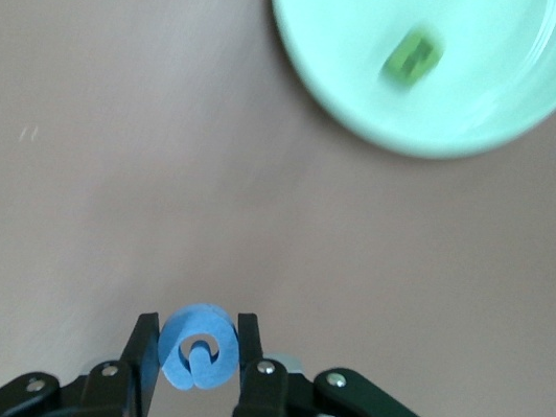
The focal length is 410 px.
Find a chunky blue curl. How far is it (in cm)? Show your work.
Position in the image: (198, 346)
Opposite edges: (194, 304), (202, 388)
Size in the image = sqrt((202 - 194)^2 + (388 - 304)^2) = 84 px
Actual size ≈ 3.2 cm
Distance from the camera = focal length * actual size / size in the image = 410 * 3.2 / 84 = 15.6 cm
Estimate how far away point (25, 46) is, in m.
0.234
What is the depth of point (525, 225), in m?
0.265
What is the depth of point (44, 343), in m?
0.256
